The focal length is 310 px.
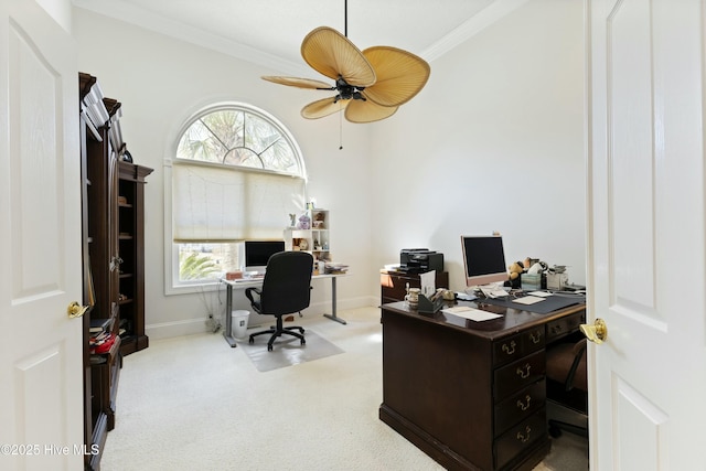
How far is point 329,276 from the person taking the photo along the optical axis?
13.8ft

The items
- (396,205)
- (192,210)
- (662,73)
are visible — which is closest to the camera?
(662,73)

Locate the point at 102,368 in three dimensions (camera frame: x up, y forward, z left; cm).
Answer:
(-81, 187, 153)

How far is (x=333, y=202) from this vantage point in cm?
498

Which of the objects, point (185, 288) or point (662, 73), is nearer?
point (662, 73)

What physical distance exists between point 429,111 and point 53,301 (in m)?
4.37

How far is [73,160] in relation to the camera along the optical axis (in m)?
1.23

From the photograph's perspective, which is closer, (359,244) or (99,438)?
(99,438)

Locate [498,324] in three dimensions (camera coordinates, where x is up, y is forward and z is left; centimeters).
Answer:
(-46, 160, -75)

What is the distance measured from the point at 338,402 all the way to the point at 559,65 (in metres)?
3.63

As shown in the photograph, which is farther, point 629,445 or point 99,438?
point 99,438

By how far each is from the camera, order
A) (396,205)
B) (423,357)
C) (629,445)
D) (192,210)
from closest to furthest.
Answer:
(629,445) → (423,357) → (192,210) → (396,205)

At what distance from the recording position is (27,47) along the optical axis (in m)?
0.99

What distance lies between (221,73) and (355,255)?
3.26 metres

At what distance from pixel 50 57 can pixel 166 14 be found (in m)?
3.28

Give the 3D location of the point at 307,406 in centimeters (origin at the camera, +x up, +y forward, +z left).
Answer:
(-124, 222, 33)

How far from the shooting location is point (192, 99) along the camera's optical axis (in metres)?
3.84

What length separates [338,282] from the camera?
5.01 m

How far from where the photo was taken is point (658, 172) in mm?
702

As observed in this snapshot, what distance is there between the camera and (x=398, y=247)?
4.86 metres

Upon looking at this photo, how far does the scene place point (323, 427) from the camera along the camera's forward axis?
1.97 m

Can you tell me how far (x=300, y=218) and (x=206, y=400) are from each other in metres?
2.71

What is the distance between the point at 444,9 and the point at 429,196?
219 cm
